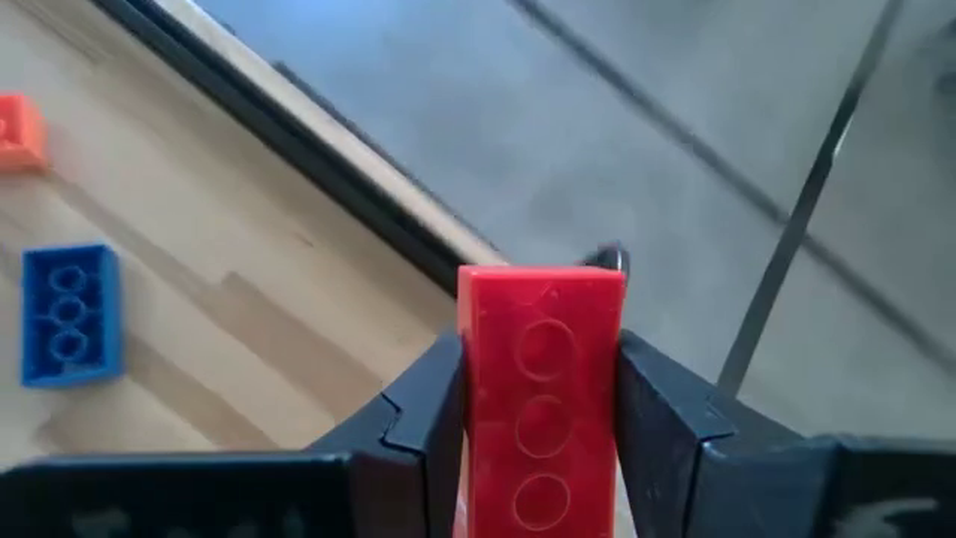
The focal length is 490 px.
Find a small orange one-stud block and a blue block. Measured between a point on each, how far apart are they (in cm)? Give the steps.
Small orange one-stud block: pixel (21, 121), depth ≈ 24.2 cm
Blue block: pixel (70, 357), depth ≈ 21.7 cm
Offset across the image ≈ 12.4 cm
Depth offset = 24.2 - 21.7 = 2.5 cm
Distance = √(offset across the image² + depth offset²) = √(12.4² + 2.5²) = 12.6 cm
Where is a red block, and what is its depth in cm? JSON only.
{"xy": [539, 313], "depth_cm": 9.1}
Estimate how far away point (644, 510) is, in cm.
7.9
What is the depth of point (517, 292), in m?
0.090
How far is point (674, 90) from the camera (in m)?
1.788
